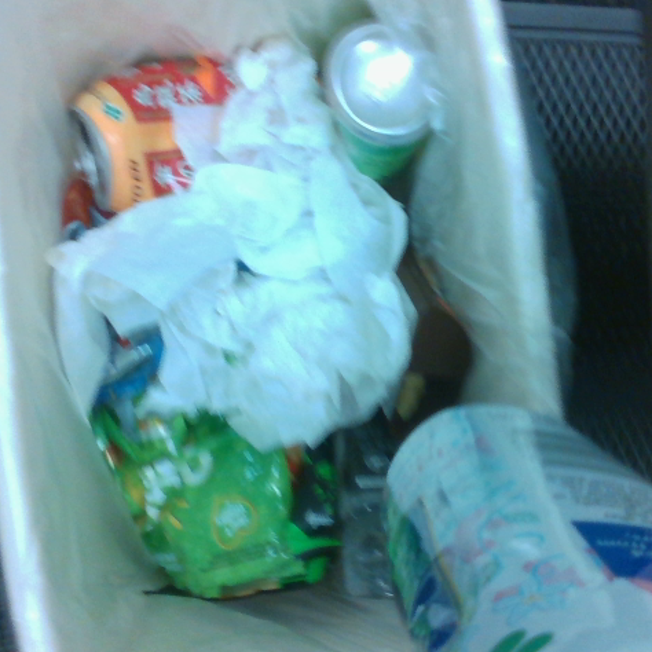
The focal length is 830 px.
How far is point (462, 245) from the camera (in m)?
0.396
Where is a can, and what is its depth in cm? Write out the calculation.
Location: (131, 158)
Edge pixels: (134, 66), (178, 187)
Size in pixels = sqrt((178 - 134)^2 + (187 - 66)^2) = 129 px
Real size: about 7.1 cm
Distance = focal length * real size / size in pixels = 830 * 7.1 / 129 = 45.7 cm
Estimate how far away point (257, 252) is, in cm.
42.6
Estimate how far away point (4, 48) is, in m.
0.352
